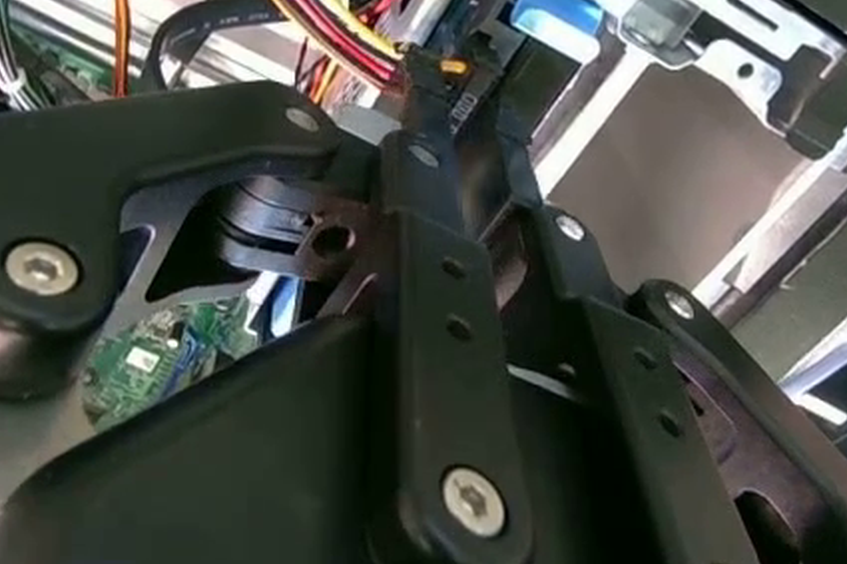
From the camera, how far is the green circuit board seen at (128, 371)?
0.378 metres.

